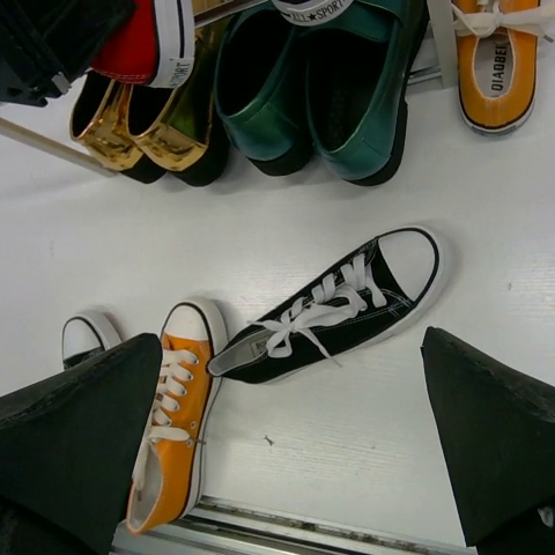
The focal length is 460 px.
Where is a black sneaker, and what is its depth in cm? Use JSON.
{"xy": [375, 291], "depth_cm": 41.1}
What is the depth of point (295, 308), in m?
0.41
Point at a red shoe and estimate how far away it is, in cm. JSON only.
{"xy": [148, 52], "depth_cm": 28.3}
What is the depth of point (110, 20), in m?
0.26
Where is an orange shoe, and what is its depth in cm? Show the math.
Pixel: (167, 476)
Edge pixels: (160, 523), (198, 300)
Apparent span = sqrt((198 - 160)^2 + (523 - 300)^2) = 226 px
Real span: about 23.6 cm
Depth = focal length * real span / apparent span = 460 * 23.6 / 226 = 48.0 cm
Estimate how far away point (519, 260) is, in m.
0.42
